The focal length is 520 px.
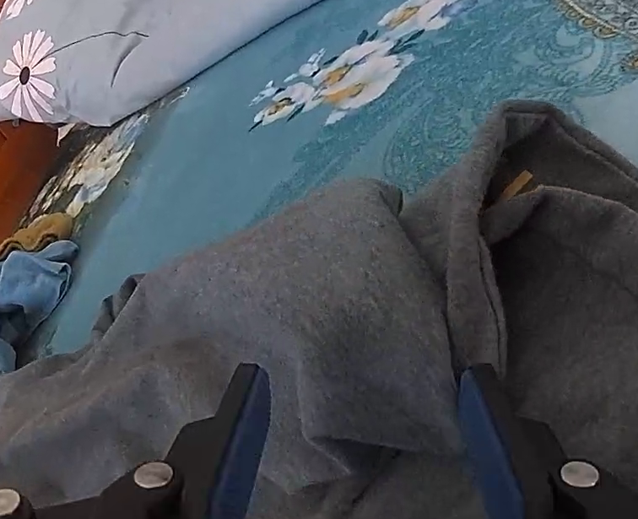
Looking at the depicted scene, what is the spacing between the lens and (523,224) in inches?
6.31

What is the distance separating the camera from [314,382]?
15.4 cm

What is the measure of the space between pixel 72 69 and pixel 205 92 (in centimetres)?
33.5

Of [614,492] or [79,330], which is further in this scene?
[79,330]

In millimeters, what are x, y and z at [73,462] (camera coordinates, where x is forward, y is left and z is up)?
(226, 125, -102)

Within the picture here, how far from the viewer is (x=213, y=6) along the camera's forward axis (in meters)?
0.642

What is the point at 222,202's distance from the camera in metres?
0.402

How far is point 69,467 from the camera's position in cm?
22.6

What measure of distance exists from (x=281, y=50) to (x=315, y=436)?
1.543ft

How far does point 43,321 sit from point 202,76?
0.374 meters

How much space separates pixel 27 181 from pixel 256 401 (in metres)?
1.074

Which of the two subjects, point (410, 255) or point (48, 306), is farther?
point (48, 306)

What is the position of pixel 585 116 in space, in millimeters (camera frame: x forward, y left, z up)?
(209, -123, 66)

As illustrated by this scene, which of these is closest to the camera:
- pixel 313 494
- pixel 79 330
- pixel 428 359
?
pixel 428 359

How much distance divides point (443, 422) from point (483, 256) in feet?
0.165

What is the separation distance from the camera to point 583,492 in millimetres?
67

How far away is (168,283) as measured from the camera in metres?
0.236

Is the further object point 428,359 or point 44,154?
point 44,154

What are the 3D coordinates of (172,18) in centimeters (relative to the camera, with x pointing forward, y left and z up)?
(72.8, 23.7, 37.6)

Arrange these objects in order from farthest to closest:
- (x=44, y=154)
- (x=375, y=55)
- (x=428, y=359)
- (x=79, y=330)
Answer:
(x=44, y=154) → (x=79, y=330) → (x=375, y=55) → (x=428, y=359)

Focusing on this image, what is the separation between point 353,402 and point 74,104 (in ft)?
2.670

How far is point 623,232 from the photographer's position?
5.29 inches

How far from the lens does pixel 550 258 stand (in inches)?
6.13
